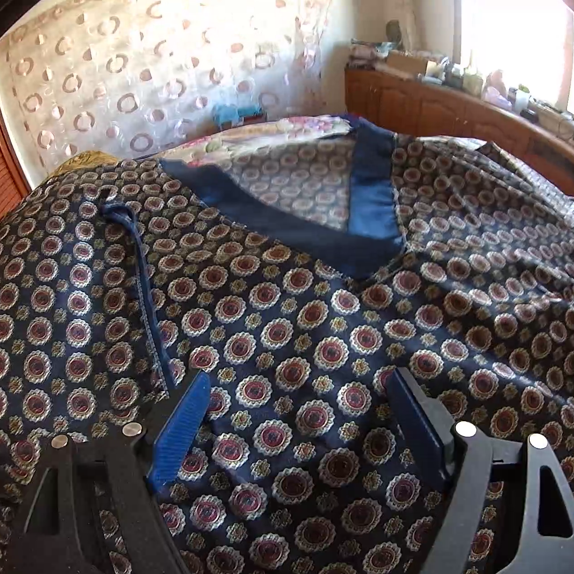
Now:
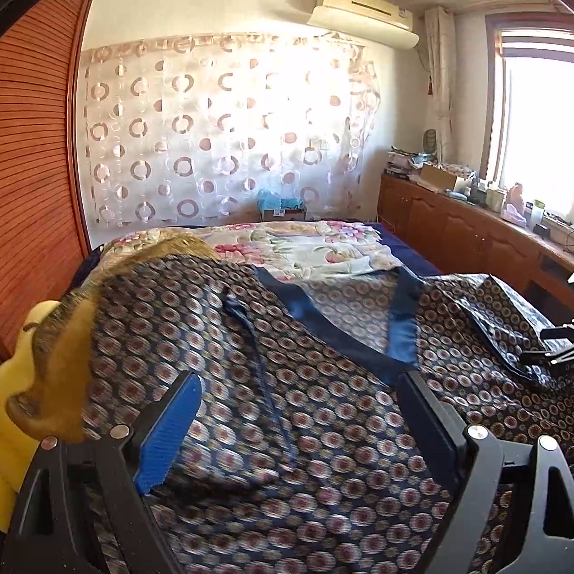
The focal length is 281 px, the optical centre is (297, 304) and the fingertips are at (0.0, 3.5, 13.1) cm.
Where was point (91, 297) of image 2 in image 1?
out of view
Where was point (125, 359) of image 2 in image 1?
out of view
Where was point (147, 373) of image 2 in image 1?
out of view
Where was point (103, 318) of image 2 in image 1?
out of view
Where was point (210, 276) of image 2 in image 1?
[93, 183]
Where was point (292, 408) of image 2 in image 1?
[189, 341]
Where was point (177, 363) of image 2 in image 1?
[19, 310]
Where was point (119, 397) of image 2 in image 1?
out of view
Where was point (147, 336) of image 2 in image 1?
out of view
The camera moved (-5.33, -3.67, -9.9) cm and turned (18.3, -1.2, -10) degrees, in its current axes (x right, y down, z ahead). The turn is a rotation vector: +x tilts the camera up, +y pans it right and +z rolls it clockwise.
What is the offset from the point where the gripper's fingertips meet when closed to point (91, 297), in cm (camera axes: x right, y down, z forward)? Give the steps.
In image 1: out of view, so can't triangulate
Depth by eye ≈ 21.1 cm
Right of the camera ≈ -19.2 cm
Down from the camera ≈ -0.6 cm
Offset = (right, down, depth) - fingertips = (-19.2, -0.6, 21.1) - (0.0, 3.5, 13.1) = (-19.2, -4.1, 8.0) cm
Is that point where the fingertips would close? no
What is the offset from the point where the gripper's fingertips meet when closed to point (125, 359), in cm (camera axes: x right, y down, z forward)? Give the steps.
In image 1: out of view, so can't triangulate
Depth by eye ≈ 16.5 cm
Right of the camera ≈ -11.8 cm
Down from the camera ≈ 3.8 cm
Offset = (right, down, depth) - fingertips = (-11.8, 3.8, 16.5) - (0.0, 3.5, 13.1) = (-11.8, 0.3, 3.4) cm
Is that point where the fingertips would close? no
